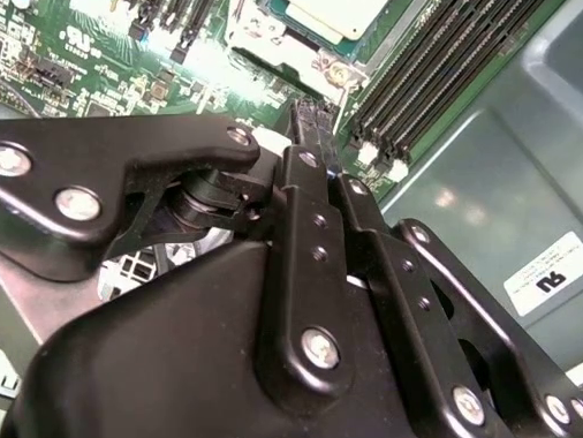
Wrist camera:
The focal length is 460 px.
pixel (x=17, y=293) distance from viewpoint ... 0.07 m
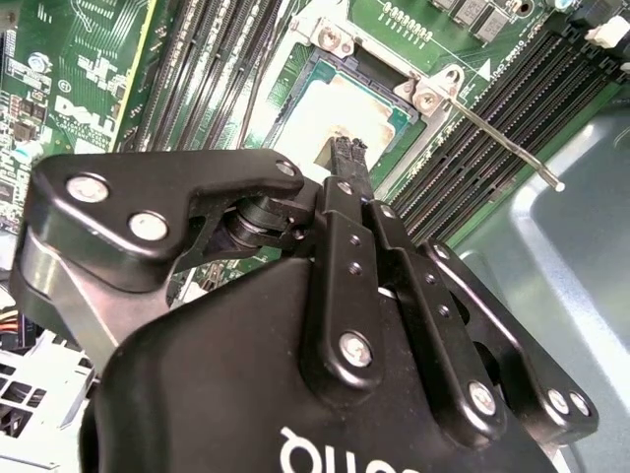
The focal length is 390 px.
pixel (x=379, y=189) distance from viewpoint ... 0.19 m
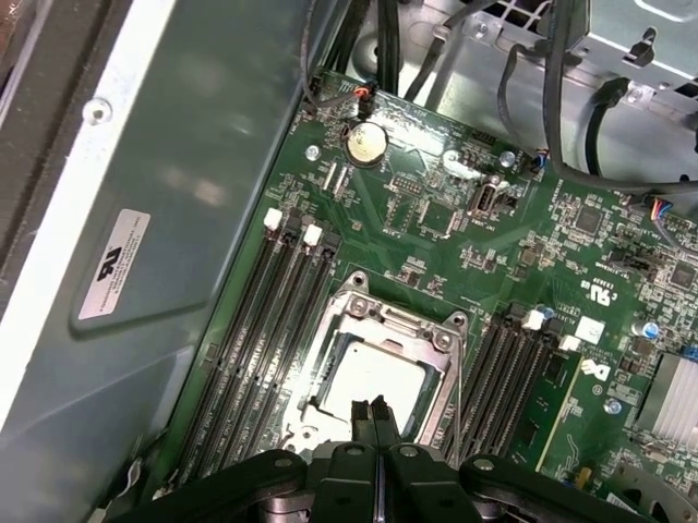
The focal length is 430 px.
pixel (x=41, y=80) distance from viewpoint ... 0.07 m
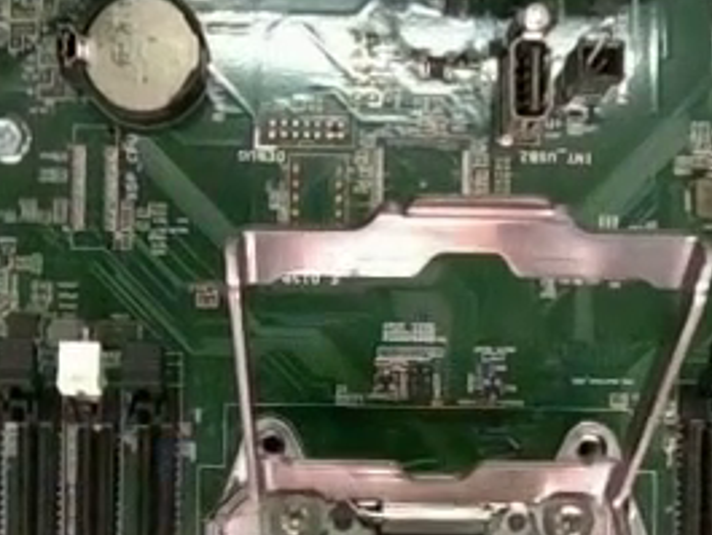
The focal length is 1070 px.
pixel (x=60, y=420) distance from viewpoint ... 0.18 m
